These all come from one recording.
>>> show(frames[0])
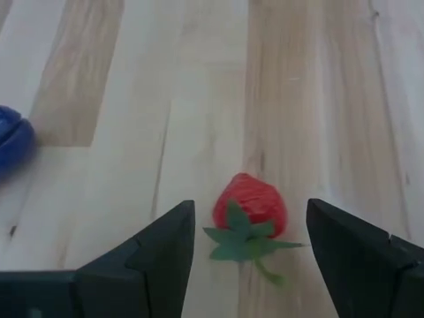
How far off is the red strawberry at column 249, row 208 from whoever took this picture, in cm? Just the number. 11.5
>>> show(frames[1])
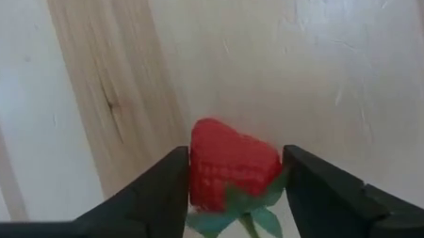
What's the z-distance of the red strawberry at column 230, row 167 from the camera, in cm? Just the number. 9.9
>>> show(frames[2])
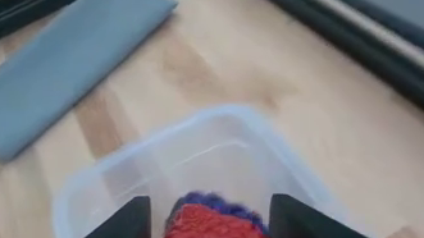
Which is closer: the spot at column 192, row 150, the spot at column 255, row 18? spot at column 192, row 150
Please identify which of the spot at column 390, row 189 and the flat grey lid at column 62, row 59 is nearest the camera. spot at column 390, row 189
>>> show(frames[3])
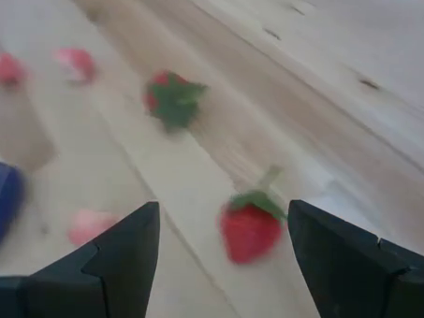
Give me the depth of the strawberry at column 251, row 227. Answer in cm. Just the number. 15.1
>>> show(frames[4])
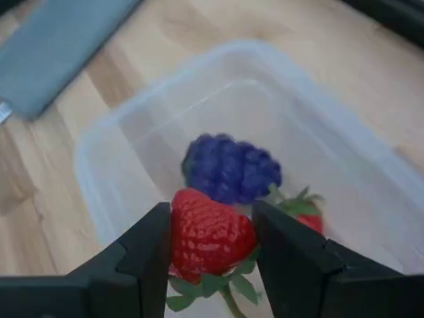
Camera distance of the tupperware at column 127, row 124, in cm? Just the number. 16.6
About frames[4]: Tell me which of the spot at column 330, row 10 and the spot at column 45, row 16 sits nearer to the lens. spot at column 330, row 10
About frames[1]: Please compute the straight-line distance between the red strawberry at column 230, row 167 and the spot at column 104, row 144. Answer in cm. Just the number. 5.5
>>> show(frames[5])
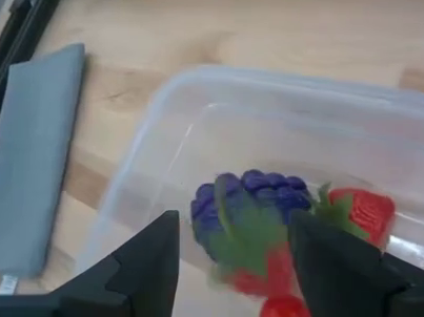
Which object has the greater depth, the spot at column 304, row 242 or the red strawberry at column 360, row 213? red strawberry at column 360, row 213
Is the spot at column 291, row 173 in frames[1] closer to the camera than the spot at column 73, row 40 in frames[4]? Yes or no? yes
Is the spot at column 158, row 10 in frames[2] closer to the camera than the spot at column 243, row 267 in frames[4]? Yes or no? no
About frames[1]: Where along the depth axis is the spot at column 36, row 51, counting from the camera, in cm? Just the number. 11.8
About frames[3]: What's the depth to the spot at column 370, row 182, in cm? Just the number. 17.0
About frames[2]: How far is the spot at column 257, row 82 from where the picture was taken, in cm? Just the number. 36.7
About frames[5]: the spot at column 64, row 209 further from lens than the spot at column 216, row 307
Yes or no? yes
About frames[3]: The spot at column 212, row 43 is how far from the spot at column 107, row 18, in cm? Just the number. 12.0
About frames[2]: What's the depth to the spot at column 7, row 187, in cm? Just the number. 34.0
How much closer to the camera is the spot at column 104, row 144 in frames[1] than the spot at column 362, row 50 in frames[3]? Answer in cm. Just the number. 8.1
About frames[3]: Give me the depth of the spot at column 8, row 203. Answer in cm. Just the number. 20.6
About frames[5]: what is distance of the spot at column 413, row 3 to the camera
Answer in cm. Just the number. 21.0
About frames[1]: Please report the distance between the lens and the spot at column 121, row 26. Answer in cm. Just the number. 11.4
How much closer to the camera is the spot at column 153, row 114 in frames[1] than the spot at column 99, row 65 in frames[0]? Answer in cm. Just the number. 7.2
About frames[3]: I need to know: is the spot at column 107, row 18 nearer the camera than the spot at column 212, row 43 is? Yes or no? no
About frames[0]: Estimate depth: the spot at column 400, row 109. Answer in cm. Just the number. 15.1
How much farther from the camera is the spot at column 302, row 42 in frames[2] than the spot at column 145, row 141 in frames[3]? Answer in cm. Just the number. 17.1
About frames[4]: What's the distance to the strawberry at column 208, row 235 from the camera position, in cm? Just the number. 9.5
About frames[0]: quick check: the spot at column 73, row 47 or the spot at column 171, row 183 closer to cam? spot at column 171, row 183
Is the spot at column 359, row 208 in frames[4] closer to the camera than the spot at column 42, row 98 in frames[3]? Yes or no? yes
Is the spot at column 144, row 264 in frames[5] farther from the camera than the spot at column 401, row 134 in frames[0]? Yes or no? no
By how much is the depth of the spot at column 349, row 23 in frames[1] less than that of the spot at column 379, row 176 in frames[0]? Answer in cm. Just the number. 3.1
